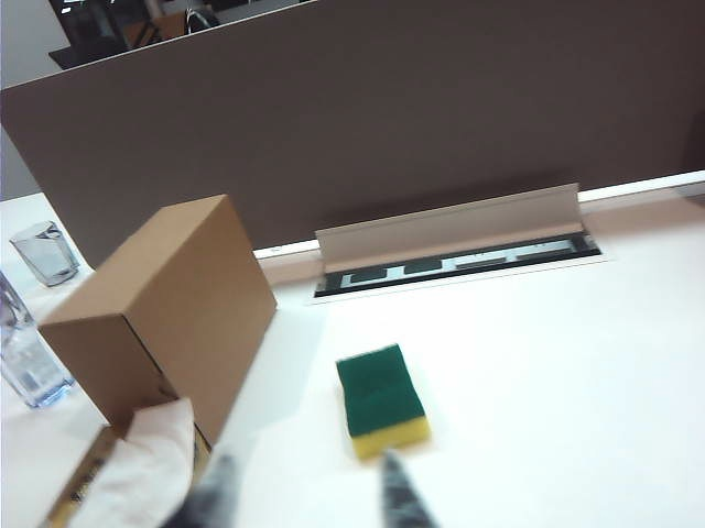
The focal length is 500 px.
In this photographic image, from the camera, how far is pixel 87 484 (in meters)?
0.41

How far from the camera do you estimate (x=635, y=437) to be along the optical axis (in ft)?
1.31

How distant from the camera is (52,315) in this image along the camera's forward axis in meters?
0.45

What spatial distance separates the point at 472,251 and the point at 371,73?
274 mm

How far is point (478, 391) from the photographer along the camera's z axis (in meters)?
0.48

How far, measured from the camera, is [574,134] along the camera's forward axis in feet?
2.19

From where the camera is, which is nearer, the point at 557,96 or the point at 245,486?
the point at 245,486

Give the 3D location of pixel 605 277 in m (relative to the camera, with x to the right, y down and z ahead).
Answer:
(0.282, 0.018, 0.576)

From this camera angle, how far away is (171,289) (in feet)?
1.55

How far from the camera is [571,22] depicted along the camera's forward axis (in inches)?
23.43

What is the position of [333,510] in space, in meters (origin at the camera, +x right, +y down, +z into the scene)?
(-0.021, 0.203, 0.409)

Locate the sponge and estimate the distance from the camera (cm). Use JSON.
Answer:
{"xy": [380, 400], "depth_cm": 46.0}

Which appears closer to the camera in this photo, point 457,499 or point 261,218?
point 457,499

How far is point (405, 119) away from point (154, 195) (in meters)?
0.40

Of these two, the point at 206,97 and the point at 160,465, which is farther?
the point at 206,97

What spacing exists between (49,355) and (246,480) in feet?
1.11

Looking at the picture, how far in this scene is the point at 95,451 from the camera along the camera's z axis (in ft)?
1.46

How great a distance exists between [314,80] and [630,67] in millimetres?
393
